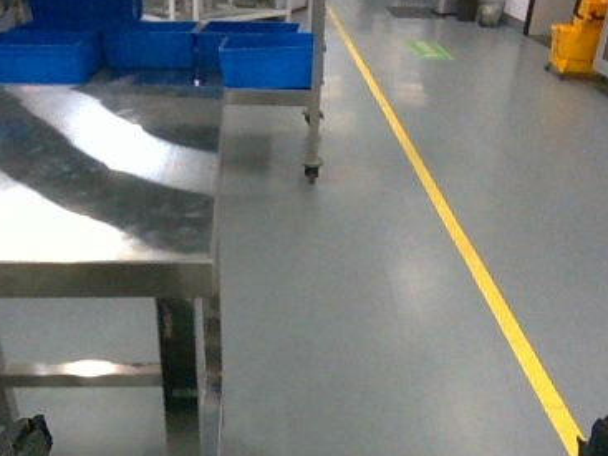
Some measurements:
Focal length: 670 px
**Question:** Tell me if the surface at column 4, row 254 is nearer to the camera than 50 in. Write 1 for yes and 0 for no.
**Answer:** 1

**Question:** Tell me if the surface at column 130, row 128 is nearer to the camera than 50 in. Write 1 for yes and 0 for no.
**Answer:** 1

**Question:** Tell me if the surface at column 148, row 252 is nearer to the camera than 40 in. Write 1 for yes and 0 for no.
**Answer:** 1

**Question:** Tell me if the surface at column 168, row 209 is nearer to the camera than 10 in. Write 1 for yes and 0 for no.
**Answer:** 0

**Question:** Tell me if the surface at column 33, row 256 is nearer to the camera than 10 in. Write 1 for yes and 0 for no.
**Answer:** 0

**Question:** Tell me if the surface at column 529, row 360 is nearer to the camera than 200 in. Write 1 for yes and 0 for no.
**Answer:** 1

